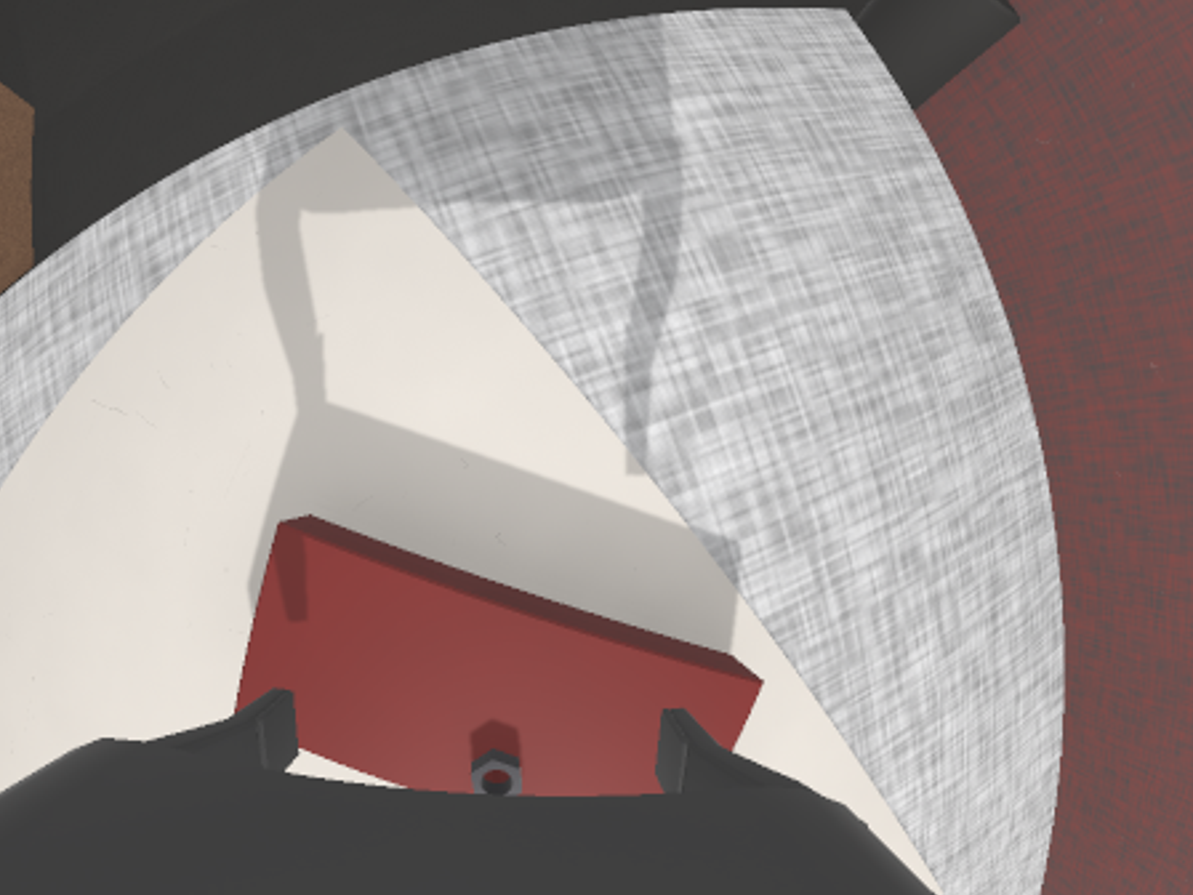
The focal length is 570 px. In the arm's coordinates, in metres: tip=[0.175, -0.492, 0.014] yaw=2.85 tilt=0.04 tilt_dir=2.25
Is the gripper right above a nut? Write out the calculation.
Nut: at (496, 760)
Where the gripper would land: (477, 702)
Gap right in the picture ≈ 0.005 m
Gap up in the picture ≈ -0.014 m
Picture right, in the arm's axes = (cos(yaw), sin(yaw)) = (cos(2.85), sin(2.85)) = (-0.958, 0.287)
Picture up, in the arm's axes = (-sin(yaw), cos(yaw)) = (-0.287, -0.958)
Move = gap right × picture right + gap up × picture up = 0.005 × (-0.958, 0.287) + (-0.014) × (-0.287, -0.958) = (-0.001, 0.015) m
New position = tip + move = (0.175, -0.492) + (-0.001, 0.015) = (0.174, -0.477) m
Distance to move = √((-0.001)² + 0.015²) = 0.015 m
Lined up (within 0.02 m)? 0.015 < 0.02, so yes
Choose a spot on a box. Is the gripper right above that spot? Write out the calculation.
Box: at (470, 672)
Where the gripper would land: (477, 702)
Gap right in the picture ≈ -0.002 m
Gap up in the picture ≈ 0.009 m
Picture right, in the arm's axes = (cos(yaw), sin(yaw)) = (cos(2.85), sin(2.85)) = (-0.958, 0.287)
Picture up, in the arm's axes = (-sin(yaw), cos(yaw)) = (-0.287, -0.958)
Move = gap right × picture right + gap up × picture up = -0.002 × (-0.958, 0.287) + 0.009 × (-0.287, -0.958) = (-0.001, -0.009) m
New position = tip + move = (0.175, -0.492) + (-0.001, -0.009) = (0.174, -0.501) m
Distance to move = √((-0.001)² + (-0.009)²) = 0.009 m
Lined up (within 0.02 m)? 0.009 < 0.02, so yes
